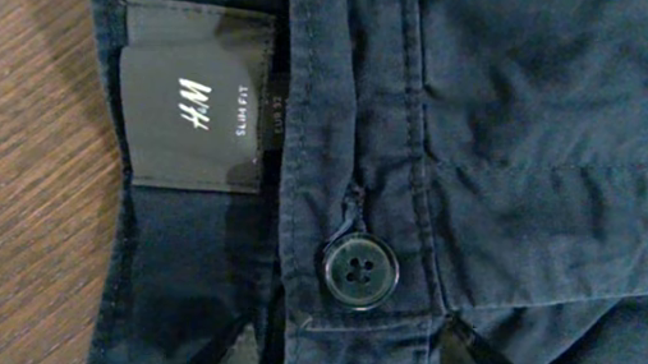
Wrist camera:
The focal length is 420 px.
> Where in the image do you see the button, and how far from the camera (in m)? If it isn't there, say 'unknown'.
(359, 272), 0.099 m
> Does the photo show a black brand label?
Yes.
